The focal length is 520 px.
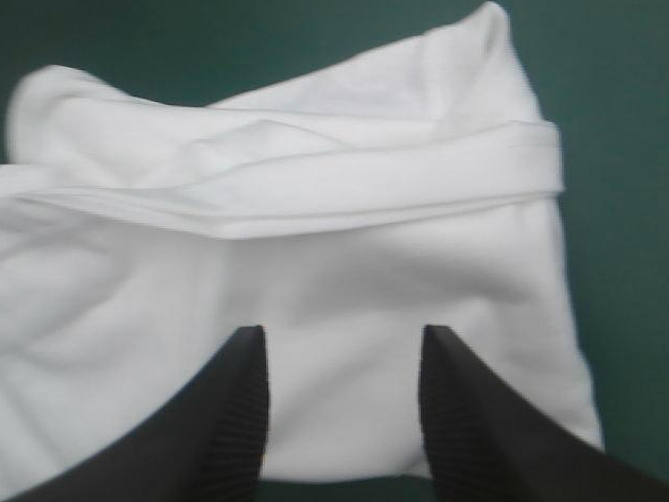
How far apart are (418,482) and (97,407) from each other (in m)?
0.162

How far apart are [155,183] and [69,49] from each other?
106 mm

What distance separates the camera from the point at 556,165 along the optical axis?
0.219m

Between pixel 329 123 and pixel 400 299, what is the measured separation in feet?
0.293

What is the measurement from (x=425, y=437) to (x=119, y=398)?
20.4 cm

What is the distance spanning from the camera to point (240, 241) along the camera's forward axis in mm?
257

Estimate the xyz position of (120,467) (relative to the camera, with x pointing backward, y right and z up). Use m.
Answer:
(-0.069, -0.027, -0.028)

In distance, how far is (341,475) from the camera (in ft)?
0.787

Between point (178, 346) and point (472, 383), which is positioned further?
point (178, 346)

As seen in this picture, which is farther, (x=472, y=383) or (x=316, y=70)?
(x=316, y=70)

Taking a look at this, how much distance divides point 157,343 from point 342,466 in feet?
0.362

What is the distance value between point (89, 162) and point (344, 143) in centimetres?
14.5

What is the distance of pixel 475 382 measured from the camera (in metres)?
0.092

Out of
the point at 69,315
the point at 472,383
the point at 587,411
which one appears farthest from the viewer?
the point at 69,315

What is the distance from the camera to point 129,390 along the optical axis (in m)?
0.271

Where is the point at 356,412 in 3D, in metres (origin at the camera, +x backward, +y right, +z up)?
(-0.237, 0.010, -0.071)

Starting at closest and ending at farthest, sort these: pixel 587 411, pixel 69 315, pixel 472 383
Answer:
1. pixel 472 383
2. pixel 587 411
3. pixel 69 315

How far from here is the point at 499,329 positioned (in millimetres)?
221

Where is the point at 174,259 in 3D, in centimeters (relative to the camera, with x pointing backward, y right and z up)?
(-27.0, -8.2, -0.4)

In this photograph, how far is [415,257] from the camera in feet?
0.724

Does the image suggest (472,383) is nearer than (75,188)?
Yes

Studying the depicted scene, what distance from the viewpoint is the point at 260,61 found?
0.261m

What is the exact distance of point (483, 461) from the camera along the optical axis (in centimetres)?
7.6
